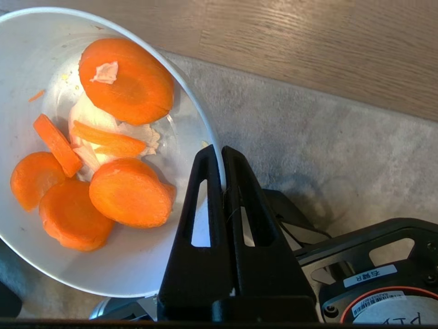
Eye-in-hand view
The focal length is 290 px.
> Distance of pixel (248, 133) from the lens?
75.3 centimeters
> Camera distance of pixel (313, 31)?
65.7 centimeters
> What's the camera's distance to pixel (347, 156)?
74.1 centimeters
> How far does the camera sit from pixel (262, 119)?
73.5 centimeters
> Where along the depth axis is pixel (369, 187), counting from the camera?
76.1 centimeters
